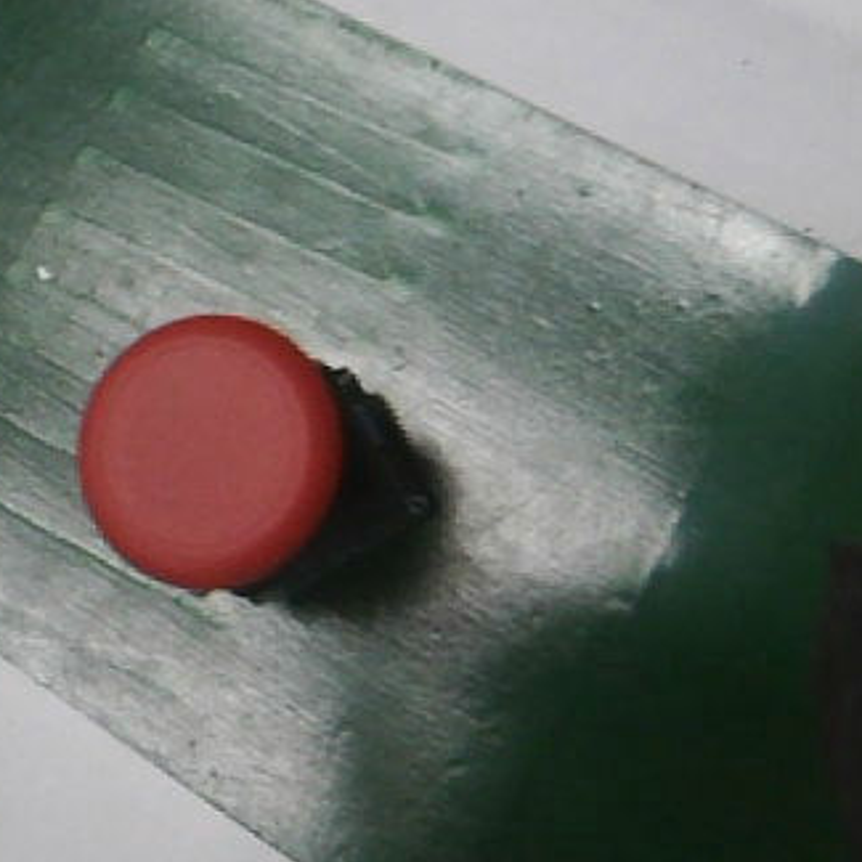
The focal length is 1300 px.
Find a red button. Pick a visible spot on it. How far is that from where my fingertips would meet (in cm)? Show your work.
Where the fingertips would meet: at (409, 662), depth ≈ 11.7 cm
Red button: at (210, 438), depth ≈ 17.3 cm
Ahead = object depth − fingertip depth = 17.3 − 11.7 = 5.6 cm
Right of the fingertips ≈ -2.5 cm
Down from the fingertips ≈ -1.4 cm
Straight-line distance = √(ahead² + right² + down²) = √(5.6² + (-2.5)² + (-1.4)²) = 6.3 cm
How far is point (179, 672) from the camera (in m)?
0.25
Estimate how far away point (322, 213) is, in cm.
26.1
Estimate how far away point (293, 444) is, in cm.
17.1
